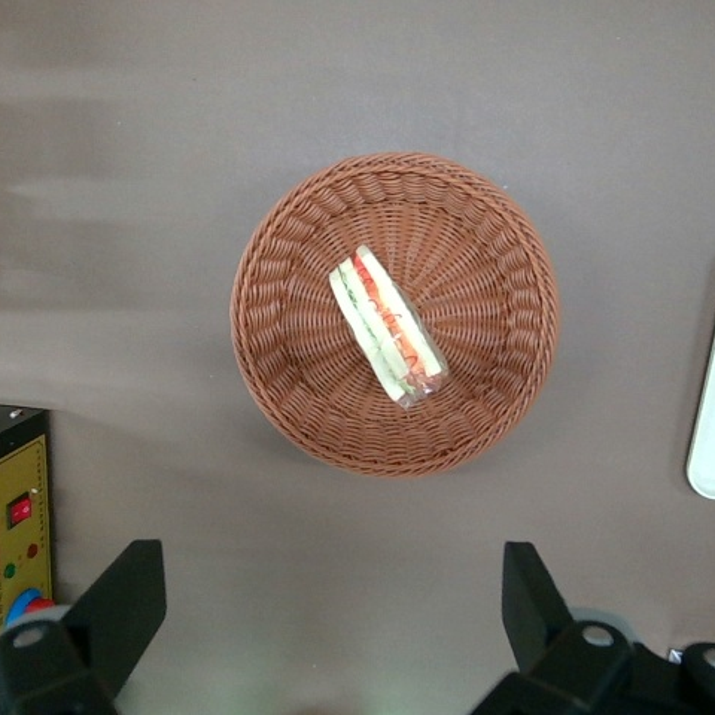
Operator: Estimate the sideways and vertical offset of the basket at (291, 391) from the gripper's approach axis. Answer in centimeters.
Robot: 7.3 cm to the left / 3.9 cm down.
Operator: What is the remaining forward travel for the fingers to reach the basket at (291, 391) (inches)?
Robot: 15.7 in.
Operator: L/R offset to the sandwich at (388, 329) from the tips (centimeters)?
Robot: 2.0 cm to the right.
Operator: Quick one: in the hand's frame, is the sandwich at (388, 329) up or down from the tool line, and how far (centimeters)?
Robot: 2.9 cm up.
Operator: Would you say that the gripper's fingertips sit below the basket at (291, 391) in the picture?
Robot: Yes.
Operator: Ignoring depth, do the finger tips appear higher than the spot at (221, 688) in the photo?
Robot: Yes.
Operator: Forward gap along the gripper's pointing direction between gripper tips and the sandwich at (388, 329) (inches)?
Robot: 12.4 in.
